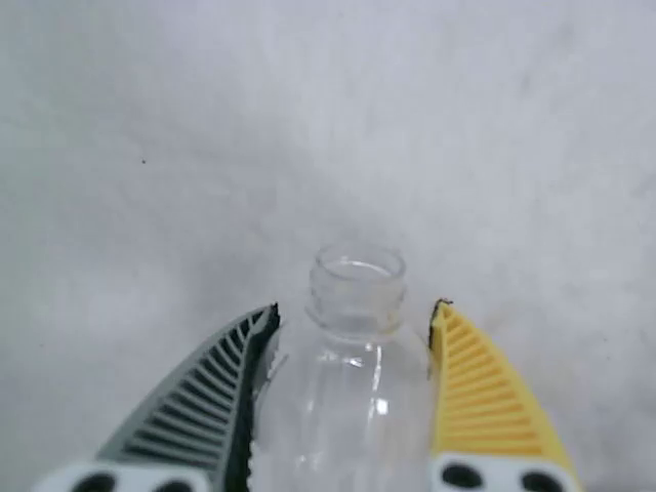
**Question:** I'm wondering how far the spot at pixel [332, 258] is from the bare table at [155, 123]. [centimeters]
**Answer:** 6.8

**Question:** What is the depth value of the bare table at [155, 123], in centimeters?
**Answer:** 14.0

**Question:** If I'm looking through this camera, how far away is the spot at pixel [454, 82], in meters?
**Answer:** 0.139

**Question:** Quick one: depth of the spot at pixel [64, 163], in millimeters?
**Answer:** 142

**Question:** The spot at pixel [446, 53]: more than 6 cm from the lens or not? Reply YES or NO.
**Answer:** YES

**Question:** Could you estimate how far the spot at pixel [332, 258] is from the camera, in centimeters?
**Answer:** 14.1

